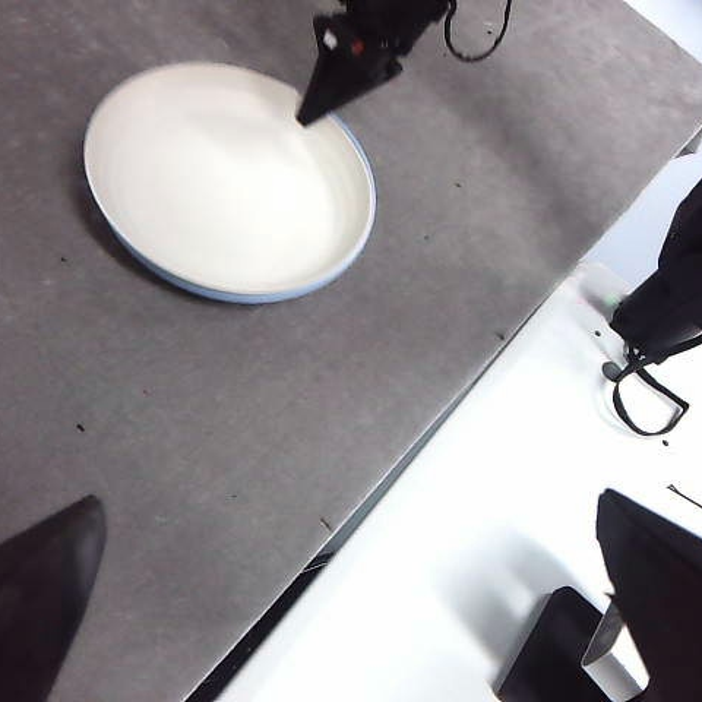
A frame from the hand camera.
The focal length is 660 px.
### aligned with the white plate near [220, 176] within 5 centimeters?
No

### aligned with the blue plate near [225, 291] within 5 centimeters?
No

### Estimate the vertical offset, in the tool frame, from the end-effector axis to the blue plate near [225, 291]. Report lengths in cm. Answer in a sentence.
Go 5.0 centimeters down.

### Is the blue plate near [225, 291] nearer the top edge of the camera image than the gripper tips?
Yes.

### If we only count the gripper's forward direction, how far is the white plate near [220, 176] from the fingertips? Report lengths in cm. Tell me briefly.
Around 42.5 centimeters to go.

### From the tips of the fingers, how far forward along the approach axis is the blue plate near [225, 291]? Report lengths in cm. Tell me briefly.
Something like 33.6 centimeters.

